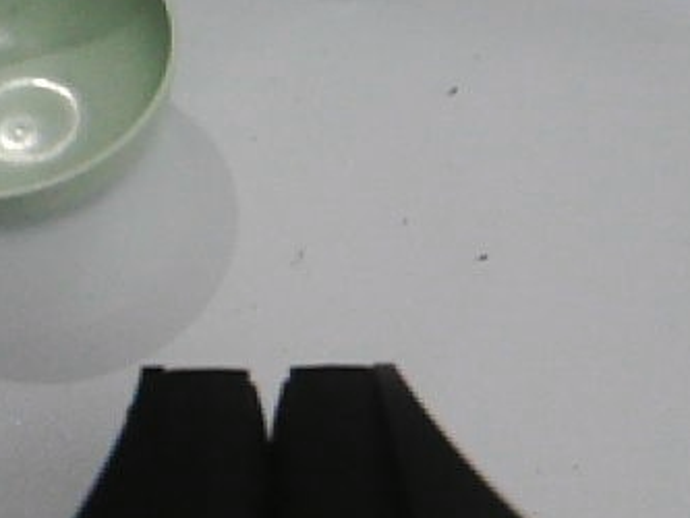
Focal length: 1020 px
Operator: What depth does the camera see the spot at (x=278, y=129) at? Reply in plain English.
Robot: Depth: 0.420 m.
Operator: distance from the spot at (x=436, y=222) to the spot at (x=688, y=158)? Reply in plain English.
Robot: The distance is about 0.109 m.
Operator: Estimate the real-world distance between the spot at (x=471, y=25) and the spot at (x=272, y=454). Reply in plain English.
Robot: Somewhere around 0.376 m.
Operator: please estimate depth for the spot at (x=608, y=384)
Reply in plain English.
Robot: 0.381 m from the camera.
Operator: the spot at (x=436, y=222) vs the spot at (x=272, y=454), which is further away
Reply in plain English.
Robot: The spot at (x=436, y=222) is further away.
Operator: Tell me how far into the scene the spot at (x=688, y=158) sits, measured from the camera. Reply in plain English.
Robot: Roughly 0.429 m from the viewpoint.
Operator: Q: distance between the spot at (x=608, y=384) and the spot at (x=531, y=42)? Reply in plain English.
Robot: Around 0.155 m, point to point.
